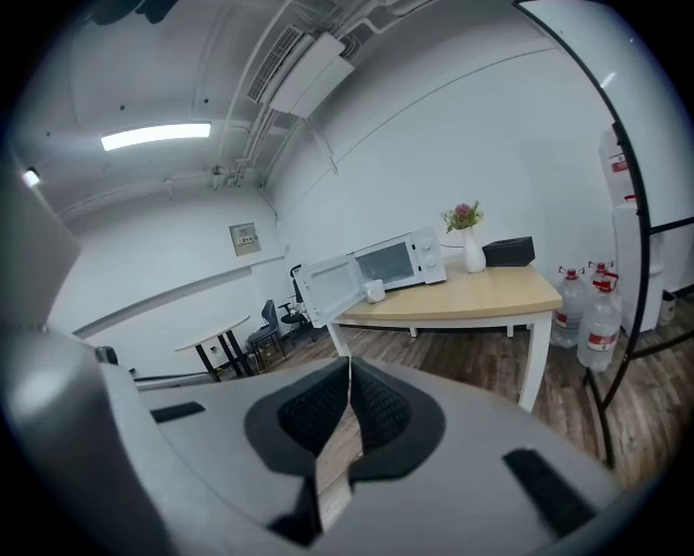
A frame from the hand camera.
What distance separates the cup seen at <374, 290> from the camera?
Looks like 0.746 metres.

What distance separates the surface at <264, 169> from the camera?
Looks like 2.623 metres.

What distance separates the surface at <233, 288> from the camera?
Looks like 2.445 metres.

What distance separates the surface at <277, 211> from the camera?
Looks like 3.010 metres.

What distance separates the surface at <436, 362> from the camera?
Looks like 1.185 metres.

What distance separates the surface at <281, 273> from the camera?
Looks like 3.090 metres.

